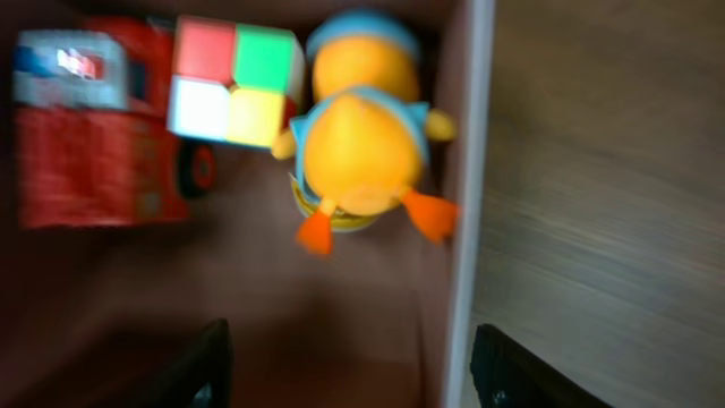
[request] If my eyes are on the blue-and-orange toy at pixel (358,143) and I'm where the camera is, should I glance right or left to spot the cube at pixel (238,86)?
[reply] left
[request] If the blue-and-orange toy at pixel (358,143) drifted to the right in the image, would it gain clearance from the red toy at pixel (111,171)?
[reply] yes
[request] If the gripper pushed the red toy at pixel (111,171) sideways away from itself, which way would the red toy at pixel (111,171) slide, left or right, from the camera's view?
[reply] left
